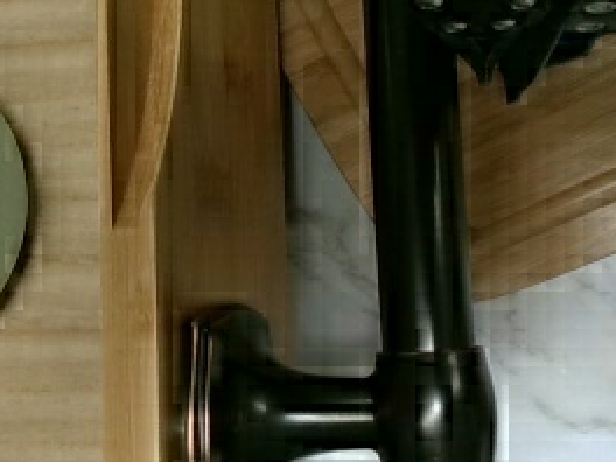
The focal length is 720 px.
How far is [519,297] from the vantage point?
24.1 cm

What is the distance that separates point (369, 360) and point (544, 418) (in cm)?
6.2

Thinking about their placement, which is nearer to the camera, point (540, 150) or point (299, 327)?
point (540, 150)

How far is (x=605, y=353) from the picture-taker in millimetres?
233

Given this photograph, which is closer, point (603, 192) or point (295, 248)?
point (603, 192)

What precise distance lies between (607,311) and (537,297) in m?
0.023

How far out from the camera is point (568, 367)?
236 millimetres

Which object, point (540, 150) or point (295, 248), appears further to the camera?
point (295, 248)

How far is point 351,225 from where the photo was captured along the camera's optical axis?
0.256 m

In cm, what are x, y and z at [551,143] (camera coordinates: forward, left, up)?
(22.9, -7.9, 2.9)

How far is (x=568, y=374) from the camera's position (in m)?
0.236

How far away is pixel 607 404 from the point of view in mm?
233

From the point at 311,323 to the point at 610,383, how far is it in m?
0.103

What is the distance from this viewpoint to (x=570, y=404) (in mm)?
236

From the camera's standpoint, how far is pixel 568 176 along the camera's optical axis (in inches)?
8.97

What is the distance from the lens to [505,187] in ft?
0.761

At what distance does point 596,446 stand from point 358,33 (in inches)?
6.28

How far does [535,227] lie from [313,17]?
0.343 feet

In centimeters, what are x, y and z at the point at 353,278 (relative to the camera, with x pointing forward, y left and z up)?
(25.6, -1.6, -1.7)

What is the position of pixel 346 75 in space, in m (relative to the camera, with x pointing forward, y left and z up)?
(0.246, -0.013, 0.053)

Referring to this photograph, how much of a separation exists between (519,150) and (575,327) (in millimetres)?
62
